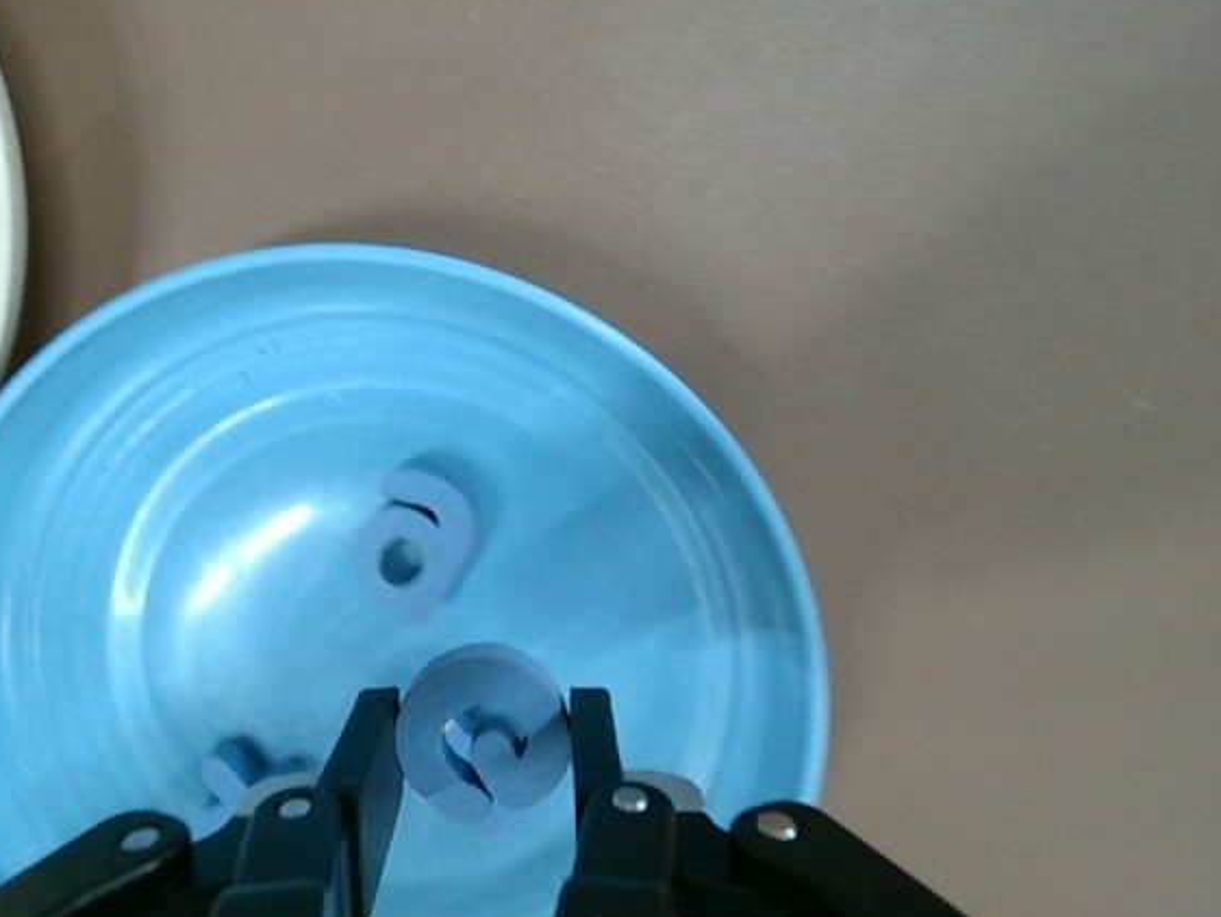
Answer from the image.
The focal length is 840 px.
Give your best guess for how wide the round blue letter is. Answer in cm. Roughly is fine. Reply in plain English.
Maybe 3 centimetres.

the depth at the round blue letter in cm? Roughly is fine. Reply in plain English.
Roughly 14 centimetres.

